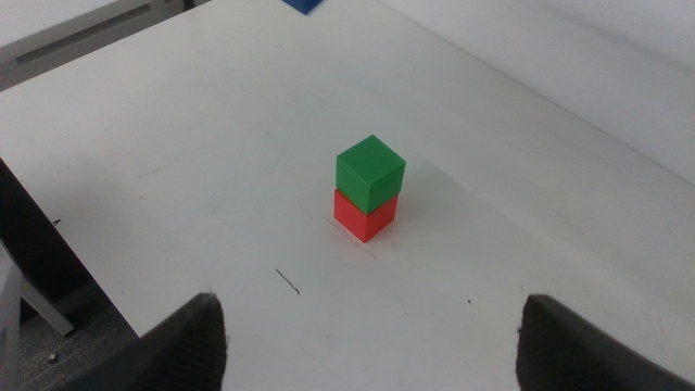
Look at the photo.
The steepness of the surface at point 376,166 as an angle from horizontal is 2°.
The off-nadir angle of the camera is 36°.
